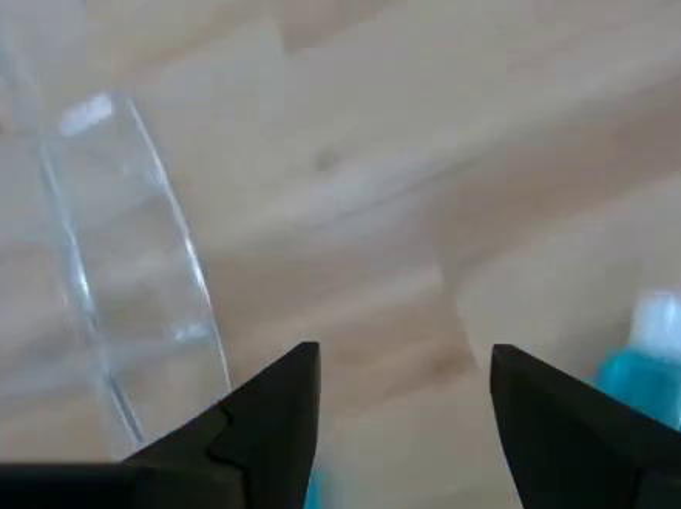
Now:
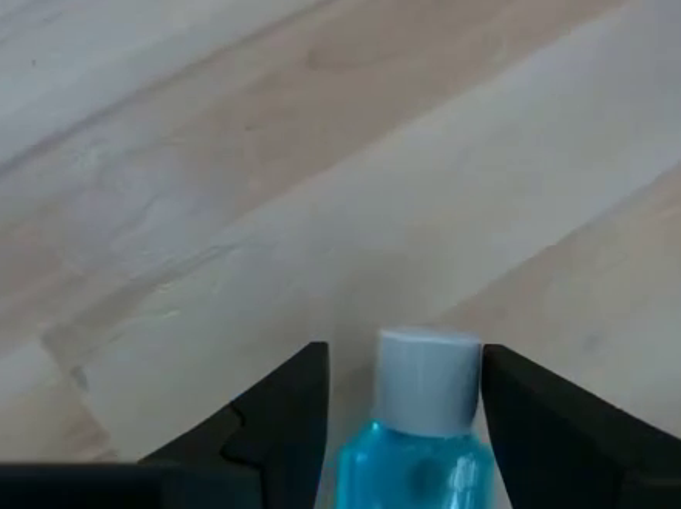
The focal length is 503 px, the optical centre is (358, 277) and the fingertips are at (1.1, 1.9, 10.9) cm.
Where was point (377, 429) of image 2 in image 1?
[628, 353]
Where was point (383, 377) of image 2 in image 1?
[639, 323]
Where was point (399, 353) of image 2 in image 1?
[653, 312]
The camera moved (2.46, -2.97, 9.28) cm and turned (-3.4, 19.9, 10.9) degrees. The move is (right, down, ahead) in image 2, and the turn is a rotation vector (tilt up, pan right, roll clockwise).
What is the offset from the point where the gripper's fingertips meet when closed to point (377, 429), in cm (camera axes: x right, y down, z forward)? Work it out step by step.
In image 1: (628, 353)
Lens distortion: small
Corrected for the turn = (628, 353) rotated by (3.4, -19.9, -10.9) degrees = (437, 285)
Parallax in y = 285 - 429 = -144 px
Pixels from centre = 285 - 277 = 8 px
Depth = (focal length · move down - pixels from centre · move ahead) / parallax = (503 · (-2.97) - 8 · 9.28) / (-144) = (-1493.91 - 74.24) / (-144) = -1568.15 / (-144) = 10.9 cm
Right of the camera = (x - centre x) · depth / focal length = (377 - 358) · 10.9 / 503 = 0.4 cm
Down from the camera = (y - centre y) · depth / focal length = (429 - 277) · 10.9 / 503 = 3.3 cm
Offset = (right, down, depth) - fingertips = (0.4, 3.3, 10.9) - (1.1, 1.9, 10.9) = (-0.7, 1.4, 0.0) cm
Between the fingers? maybe
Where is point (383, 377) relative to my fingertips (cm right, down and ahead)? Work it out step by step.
In image 1: (639, 323)
Lens distortion: small
Corrected for the turn = (639, 323) rotated by (3.4, -19.9, -10.9) degrees = (441, 257)
Parallax in y = 257 - 377 = -120 px
Pixels from centre = 257 - 277 = -20 px
Depth = (focal length · move down - pixels from centre · move ahead) / parallax = (503 · (-2.97) - (-20) · 9.28) / (-120) = (-1493.91 - (-185.6)) / (-120) = -1308.31 / (-120) = 10.9 cm
Right of the camera = (x - centre x) · depth / focal length = (383 - 358) · 10.9 / 503 = 0.5 cm
Down from the camera = (y - centre y) · depth / focal length = (377 - 277) · 10.9 / 503 = 2.2 cm
Offset = (right, down, depth) - fingertips = (0.5, 2.2, 10.9) - (1.1, 1.9, 10.9) = (-0.6, 0.3, 0.0) cm
Between the fingers? yes
